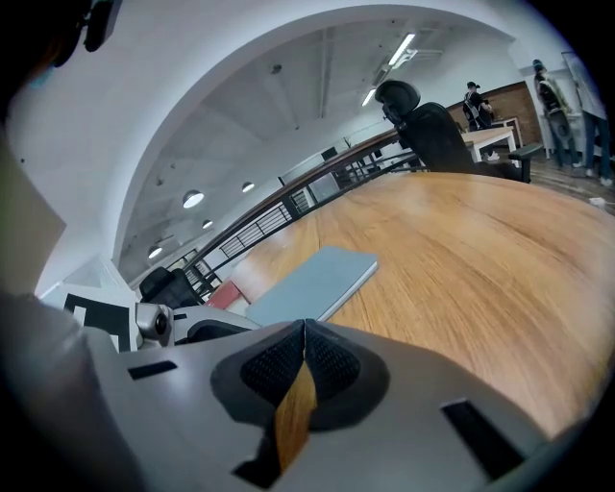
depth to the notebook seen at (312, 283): 23.6 centimetres
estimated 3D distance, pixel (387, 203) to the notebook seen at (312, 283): 32.4 centimetres
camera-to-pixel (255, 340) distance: 6.8 centimetres
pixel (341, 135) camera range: 465.2 centimetres
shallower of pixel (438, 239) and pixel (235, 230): pixel (438, 239)
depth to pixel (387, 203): 37.8 centimetres
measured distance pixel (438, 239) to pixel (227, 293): 42.5 centimetres
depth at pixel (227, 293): 31.2 centimetres
